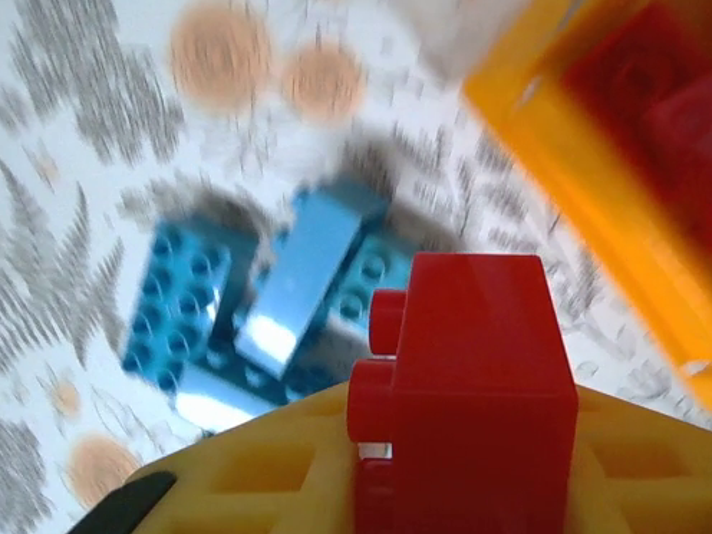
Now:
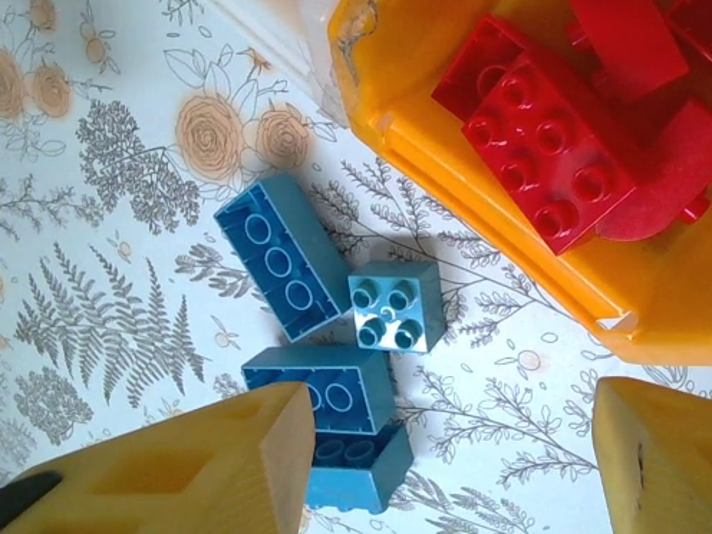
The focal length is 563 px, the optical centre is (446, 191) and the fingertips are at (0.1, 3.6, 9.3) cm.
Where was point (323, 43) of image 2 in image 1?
out of view
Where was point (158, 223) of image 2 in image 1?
[110, 142]
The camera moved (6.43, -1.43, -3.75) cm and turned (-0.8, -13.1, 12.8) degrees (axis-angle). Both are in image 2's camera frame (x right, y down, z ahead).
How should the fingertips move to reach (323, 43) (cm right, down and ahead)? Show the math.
Same point in image 1: out of view, so can't triangulate
Depth ≈ 13.6 cm
Right of the camera = (x - centre x) × depth / focal length = (323 - 446) × 13.6 / 563 = -3.0 cm
Down from the camera = (y - centre y) × depth / focal length = (43 - 191) × 13.6 / 563 = -3.6 cm
Offset = (right, down, depth) - fingertips = (-3.0, -3.6, 13.6) - (0.1, 3.6, 9.3) = (-3.1, -7.2, 4.3) cm
Is that point where the fingertips would close? no
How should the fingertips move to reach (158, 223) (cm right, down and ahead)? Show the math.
Same point in image 1: (110, 142)
Lens distortion: small
With the camera's turn undone = (110, 142) rotated by (0.8, 13.1, -12.8) degrees = (262, 194)
Shift in x = 262 - 158 = 104 px
Pixels from centre = 262 - 446 = -184 px
Depth = (focal length × move right - pixels from centre × move ahead) / shift = (563 × 6.43 - (-184) × (-3.75)) / 104 = (3620.09 - 690) / 104 = 2930.09 / 104 = 28.2 cm
Right of the camera ≈ -14.6 cm
Down from the camera ≈ 1.6 cm
Offset = (right, down, depth) - fingertips = (-14.6, 1.6, 28.2) - (0.1, 3.6, 9.3) = (-14.7, -2.0, 18.9) cm
Is that point where the fingertips would close? no
